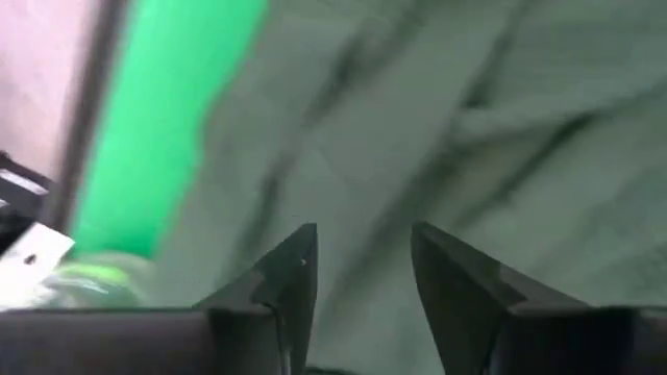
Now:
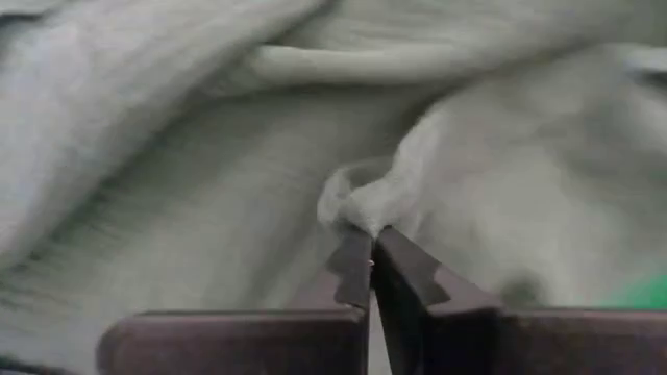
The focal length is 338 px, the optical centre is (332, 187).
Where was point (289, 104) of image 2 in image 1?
[489, 150]
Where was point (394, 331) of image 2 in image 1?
on the gripper
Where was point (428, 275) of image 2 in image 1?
on the gripper
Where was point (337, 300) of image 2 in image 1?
on the gripper
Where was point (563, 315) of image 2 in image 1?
on the gripper
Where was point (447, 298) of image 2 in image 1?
on the gripper
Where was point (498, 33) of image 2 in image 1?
out of view
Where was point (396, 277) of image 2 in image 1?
on the gripper
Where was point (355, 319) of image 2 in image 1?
on the gripper
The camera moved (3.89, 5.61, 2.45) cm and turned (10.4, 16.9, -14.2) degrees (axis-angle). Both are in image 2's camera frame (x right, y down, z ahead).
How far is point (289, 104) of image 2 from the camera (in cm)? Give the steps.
In image 1: (489, 150)
Lens distortion: small
Corrected for the turn = (489, 150) rotated by (-10.4, -16.9, 14.2) degrees = (377, 237)
Parallax in y = 237 - 104 = 133 px
Pixels from centre = 237 - 187 = 50 px
Depth = (focal length × move down - pixels from centre × move ahead) / parallax = (338 × 5.61 - 50 × 2.45) / 133 = (1896.18 - 122.5) / 133 = 1773.68 / 133 = 13.3 cm
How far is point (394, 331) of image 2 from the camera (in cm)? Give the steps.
In image 1: it moves with the camera, so can't triangulate
Depth by eye ≈ 7.8 cm
